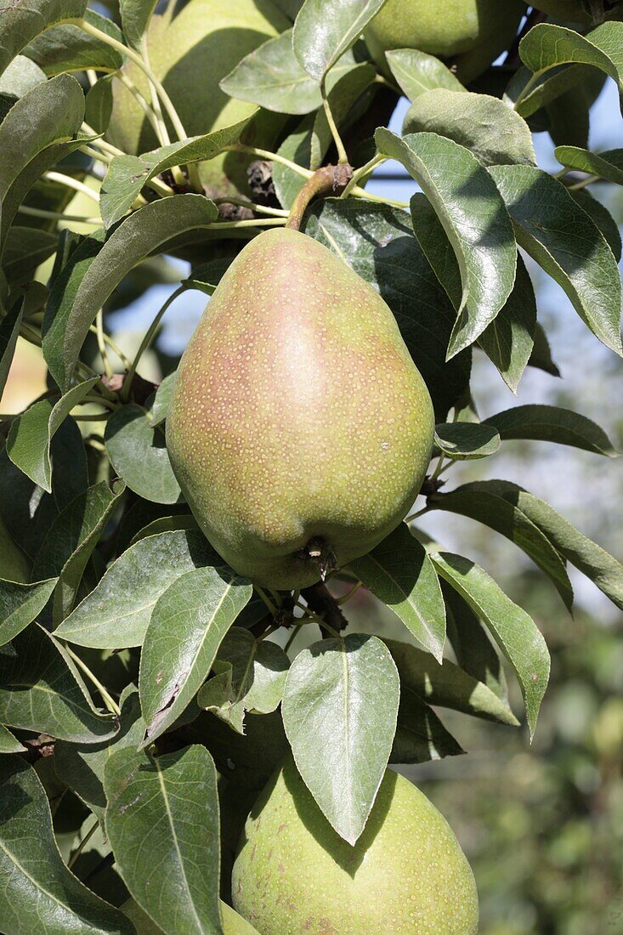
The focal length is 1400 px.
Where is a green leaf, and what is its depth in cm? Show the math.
Position in the image: (463, 224)
Endpoints: (427, 133), (495, 316)
Size in the image = √((495 - 427)² + (316 - 133)²) = 195 px
Actual size ≈ 5.1 cm
Depth = focal length × actual size / size in the image = 1400 × 5.1 / 195 = 36.6 cm
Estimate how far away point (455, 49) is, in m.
0.471
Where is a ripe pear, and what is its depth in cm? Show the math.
Position in the image: (296, 416)
Endpoints: (293, 231), (298, 587)
Size in the image = √((298 - 293)² + (587 - 231)²) = 356 px
Actual size ≈ 9.3 cm
Depth = focal length × actual size / size in the image = 1400 × 9.3 / 356 = 36.6 cm
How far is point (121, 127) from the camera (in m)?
0.493
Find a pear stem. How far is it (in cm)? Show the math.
Position in the image: (318, 188)
Endpoints: (286, 224), (347, 165)
Size in the image = √((347 - 286)² + (224 - 165)²) = 85 px
Actual size ≈ 2.6 cm
Depth = focal length × actual size / size in the image = 1400 × 2.6 / 85 = 42.8 cm
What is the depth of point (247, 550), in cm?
37.0
